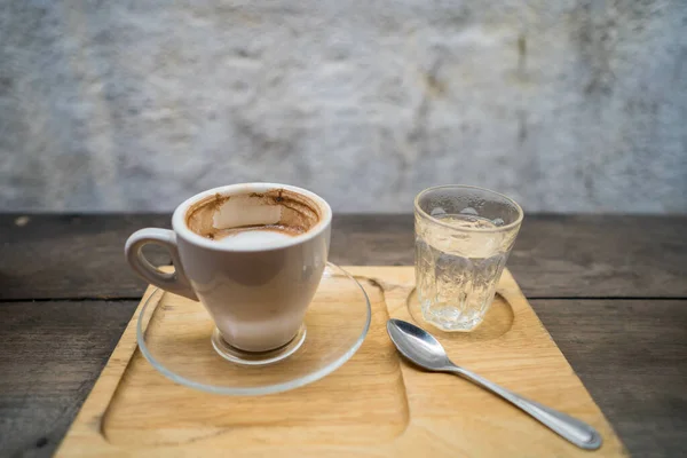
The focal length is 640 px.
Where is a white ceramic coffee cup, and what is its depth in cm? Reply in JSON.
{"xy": [242, 275], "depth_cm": 32.3}
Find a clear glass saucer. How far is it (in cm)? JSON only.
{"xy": [219, 374], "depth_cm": 34.9}
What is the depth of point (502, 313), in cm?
42.5
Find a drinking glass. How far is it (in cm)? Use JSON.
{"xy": [462, 252], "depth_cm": 39.7}
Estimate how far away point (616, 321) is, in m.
0.438
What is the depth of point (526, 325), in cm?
40.5
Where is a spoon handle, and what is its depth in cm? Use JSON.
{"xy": [541, 413], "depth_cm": 32.7}
